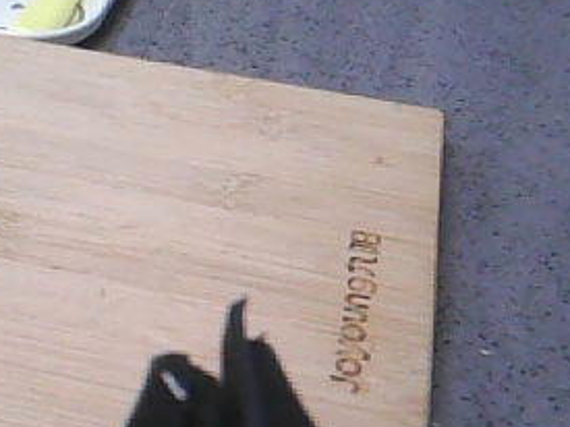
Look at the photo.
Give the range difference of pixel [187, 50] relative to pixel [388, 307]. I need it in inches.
5.4 in.
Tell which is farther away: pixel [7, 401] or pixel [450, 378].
Pixel [450, 378].
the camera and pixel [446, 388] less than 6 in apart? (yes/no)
No.
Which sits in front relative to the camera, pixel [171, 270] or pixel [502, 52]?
Pixel [171, 270].
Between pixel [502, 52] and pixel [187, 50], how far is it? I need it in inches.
5.9 in.
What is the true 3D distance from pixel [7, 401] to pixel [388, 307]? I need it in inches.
4.7 in.
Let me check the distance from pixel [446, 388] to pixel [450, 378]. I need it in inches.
0.2 in.
